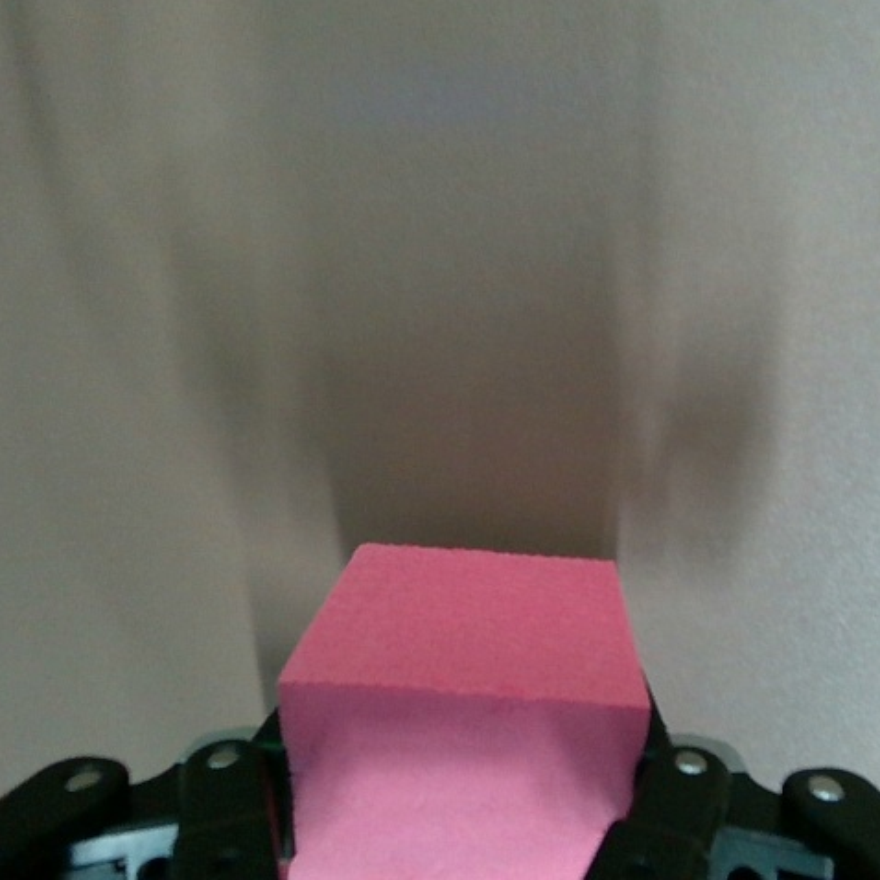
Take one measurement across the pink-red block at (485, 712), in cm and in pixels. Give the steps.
True size: about 6.0 cm
Edge pixels: (280, 712), (648, 712)
Size in the image = 648 - 280 = 368 px
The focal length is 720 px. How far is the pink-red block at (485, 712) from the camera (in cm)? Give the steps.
Distance = focal length * true size / size in the image = 720 * 6.0 / 368 = 11.7 cm
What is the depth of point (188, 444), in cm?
20.3
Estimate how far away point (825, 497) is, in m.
0.160
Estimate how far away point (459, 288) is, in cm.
17.0
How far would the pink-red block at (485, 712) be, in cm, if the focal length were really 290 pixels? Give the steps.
Distance = focal length * true size / size in the image = 290 * 6.0 / 368 = 4.7 cm
